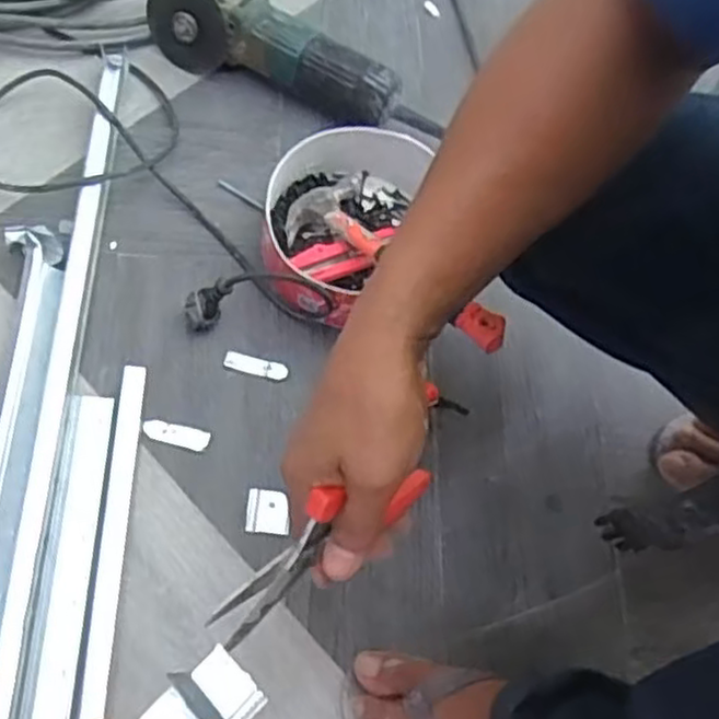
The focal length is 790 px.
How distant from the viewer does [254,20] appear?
0.790 m

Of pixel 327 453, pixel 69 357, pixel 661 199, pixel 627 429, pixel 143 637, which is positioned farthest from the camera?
pixel 627 429

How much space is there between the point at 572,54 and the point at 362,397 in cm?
19.8

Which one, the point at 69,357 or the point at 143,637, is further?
the point at 69,357

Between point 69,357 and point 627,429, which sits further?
point 627,429

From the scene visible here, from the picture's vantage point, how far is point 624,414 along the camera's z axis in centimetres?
76.7

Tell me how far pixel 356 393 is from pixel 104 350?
372mm

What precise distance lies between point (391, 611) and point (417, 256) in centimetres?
36.0

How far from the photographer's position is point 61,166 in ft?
2.552

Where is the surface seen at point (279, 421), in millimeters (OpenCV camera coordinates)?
(-75, 56, 702)

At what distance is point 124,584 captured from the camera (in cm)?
62.3

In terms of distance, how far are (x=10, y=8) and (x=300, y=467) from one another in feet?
2.148

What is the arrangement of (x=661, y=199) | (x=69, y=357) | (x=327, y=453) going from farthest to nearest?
(x=69, y=357), (x=661, y=199), (x=327, y=453)

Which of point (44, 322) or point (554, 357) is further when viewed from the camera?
point (554, 357)

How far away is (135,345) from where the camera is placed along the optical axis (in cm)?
69.1

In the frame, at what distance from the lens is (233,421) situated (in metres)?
0.695

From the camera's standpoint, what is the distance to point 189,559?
64.4 centimetres

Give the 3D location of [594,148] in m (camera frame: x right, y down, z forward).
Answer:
(0.117, -0.108, 0.426)

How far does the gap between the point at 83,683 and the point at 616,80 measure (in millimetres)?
538

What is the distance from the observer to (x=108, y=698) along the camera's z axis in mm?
579

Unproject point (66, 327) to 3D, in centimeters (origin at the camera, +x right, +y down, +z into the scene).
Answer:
(-26.5, -2.8, 68.0)

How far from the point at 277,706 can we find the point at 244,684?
9.82 inches

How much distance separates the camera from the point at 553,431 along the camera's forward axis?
746 millimetres
